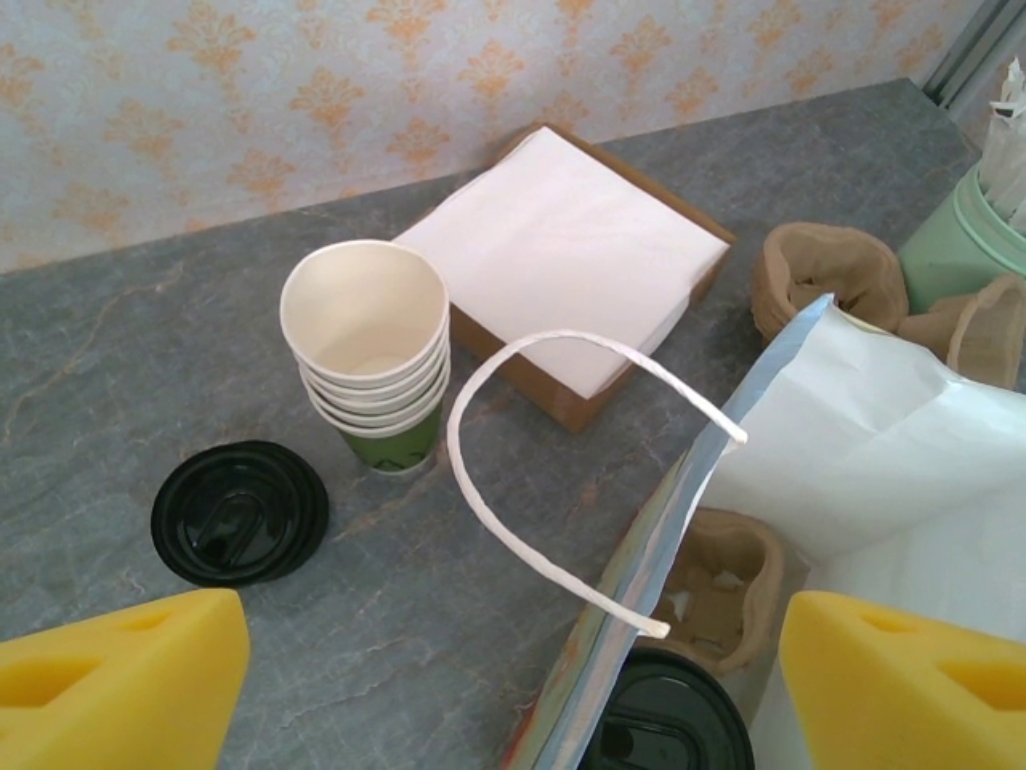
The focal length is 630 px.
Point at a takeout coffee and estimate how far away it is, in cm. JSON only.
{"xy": [666, 727], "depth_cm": 27.4}
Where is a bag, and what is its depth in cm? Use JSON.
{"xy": [834, 417], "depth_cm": 27.0}
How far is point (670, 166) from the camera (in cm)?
63.8
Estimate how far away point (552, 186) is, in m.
0.545
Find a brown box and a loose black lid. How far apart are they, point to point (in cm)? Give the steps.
Brown box: pixel (561, 241), depth ≈ 51.9 cm
Loose black lid: pixel (238, 510), depth ≈ 39.9 cm
Gap across the image ≈ 29.3 cm
Depth gap = 51.9 - 39.9 = 12.0 cm
Distance = √(gap across the image² + depth gap²) = √(29.3² + 12.0²) = 31.7 cm
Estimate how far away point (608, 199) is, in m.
0.541
